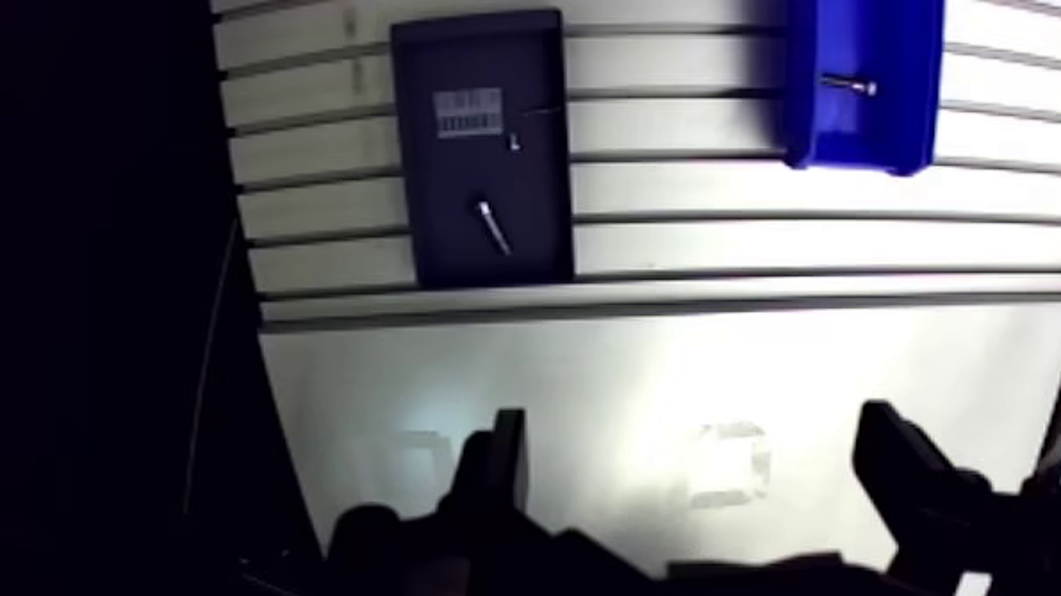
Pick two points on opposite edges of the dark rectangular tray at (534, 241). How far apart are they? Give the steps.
Physical span ≈ 12.8 cm
Edges: (400, 154), (567, 145)
Apparent span = √((567 − 400)² + (154 − 145)²) = 167 px
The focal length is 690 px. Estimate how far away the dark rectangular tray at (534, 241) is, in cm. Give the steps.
Depth = focal length × physical span ÷ apparent span = 690 × 12.8 ÷ 167 = 52.9 cm
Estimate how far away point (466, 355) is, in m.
0.577
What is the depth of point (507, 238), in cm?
54.0
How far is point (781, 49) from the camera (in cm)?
47.9
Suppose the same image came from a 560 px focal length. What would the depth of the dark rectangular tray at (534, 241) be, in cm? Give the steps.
Depth = focal length × physical span ÷ apparent span = 560 × 12.8 ÷ 167 = 42.9 cm
